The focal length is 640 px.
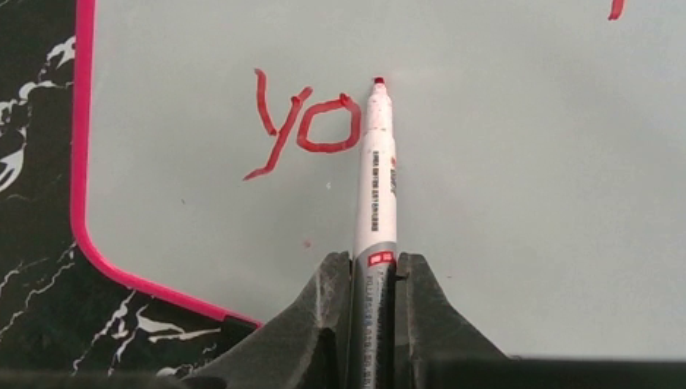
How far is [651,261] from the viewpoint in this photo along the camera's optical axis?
0.678ft

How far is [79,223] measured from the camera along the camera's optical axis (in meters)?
0.266

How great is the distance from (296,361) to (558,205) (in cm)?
14.7

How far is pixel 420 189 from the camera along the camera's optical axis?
0.219 metres

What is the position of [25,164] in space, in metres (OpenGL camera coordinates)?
(-0.151, 0.014, -0.321)

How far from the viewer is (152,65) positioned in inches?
8.84

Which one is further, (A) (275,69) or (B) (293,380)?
(A) (275,69)

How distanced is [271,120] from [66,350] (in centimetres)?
14.8

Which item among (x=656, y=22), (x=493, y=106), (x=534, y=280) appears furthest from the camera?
(x=534, y=280)

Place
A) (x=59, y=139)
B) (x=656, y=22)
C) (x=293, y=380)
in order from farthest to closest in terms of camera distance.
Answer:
(x=59, y=139) → (x=656, y=22) → (x=293, y=380)

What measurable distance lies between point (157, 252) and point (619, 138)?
18.0cm

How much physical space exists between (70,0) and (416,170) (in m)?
0.242

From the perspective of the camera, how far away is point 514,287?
0.226 m

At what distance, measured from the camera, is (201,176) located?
0.789 ft

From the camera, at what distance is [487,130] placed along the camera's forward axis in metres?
0.202

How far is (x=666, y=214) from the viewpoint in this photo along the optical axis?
7.79 inches

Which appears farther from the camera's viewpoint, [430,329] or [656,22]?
[656,22]

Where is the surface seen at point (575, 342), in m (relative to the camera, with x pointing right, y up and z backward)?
(0.087, -0.056, -0.229)

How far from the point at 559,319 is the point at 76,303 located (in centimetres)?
20.9

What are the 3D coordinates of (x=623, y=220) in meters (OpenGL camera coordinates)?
(0.094, -0.009, -0.203)

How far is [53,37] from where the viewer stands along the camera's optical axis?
1.143ft

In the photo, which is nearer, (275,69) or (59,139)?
(275,69)
